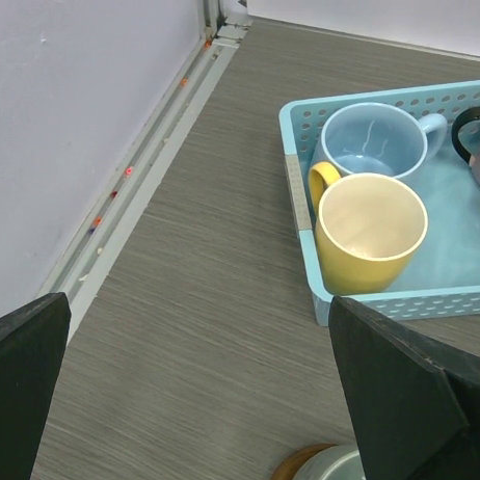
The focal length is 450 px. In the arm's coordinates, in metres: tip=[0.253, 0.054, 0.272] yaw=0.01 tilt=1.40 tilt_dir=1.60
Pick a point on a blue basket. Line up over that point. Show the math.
Blue basket: at (300, 207)
Spot straight below the gripper: (232, 430)
Error right in the picture ≈ 0.066 m
Error up in the picture ≈ 0.159 m
Picture right, in the arm's axes = (cos(yaw), sin(yaw)) = (cos(0.01), sin(0.01)) = (1.000, 0.010)
Picture up, in the arm's axes = (-sin(yaw), cos(yaw)) = (-0.010, 1.000)
Move = error right * picture right + error up * picture up = 0.066 * (1.000, 0.010) + 0.159 * (-0.010, 1.000) = (0.064, 0.160) m
Goal = tip + move = (0.253, 0.054) + (0.064, 0.160) = (0.317, 0.214) m
Distance to move = sqrt(0.064^2 + 0.160^2) = 0.172 m
Lined up before moving (within 0.02 m)? 0.172 >= 0.02, so no
